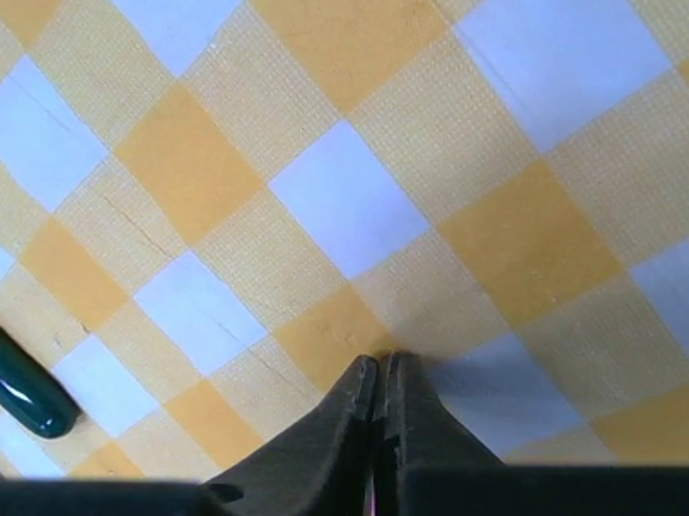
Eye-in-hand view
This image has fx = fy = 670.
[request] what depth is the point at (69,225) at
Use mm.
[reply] Maybe 162 mm.
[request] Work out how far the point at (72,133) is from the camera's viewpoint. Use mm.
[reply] 149 mm.
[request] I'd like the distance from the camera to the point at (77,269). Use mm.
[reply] It's about 168 mm away.
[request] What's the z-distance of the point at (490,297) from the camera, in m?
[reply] It's roughly 0.127 m from the lens.
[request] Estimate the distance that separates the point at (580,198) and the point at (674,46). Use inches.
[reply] About 1.1 in.
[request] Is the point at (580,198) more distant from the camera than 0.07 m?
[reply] Yes
